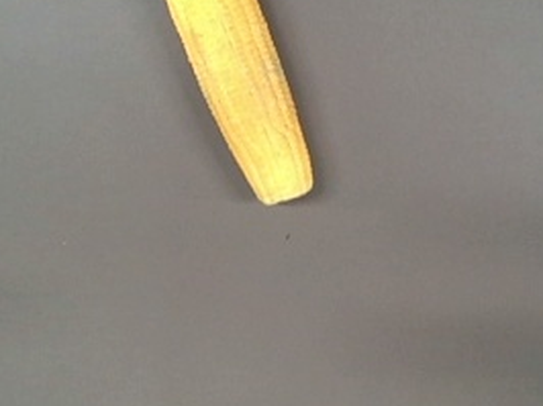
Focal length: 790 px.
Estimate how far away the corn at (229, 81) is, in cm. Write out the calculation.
Real span ≈ 4.8 cm
Endpoints: (203, 92), (279, 63)
Apparent span = √((279 - 203)² + (92 - 63)²) = 81 px
Distance from the camera = focal length · real span / apparent span = 790 · 4.8 / 81 = 46.8 cm
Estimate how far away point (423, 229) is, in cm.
52.5
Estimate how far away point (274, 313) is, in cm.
53.5
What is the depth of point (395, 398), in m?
0.548
